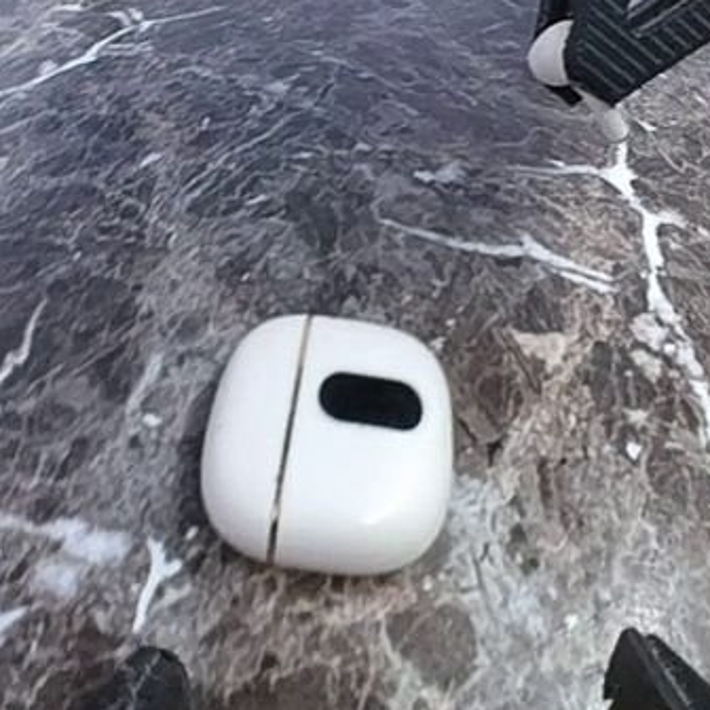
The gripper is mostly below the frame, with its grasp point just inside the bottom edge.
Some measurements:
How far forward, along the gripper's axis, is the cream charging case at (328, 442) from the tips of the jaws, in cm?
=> 3.6 centimeters
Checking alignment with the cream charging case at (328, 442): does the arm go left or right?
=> Left
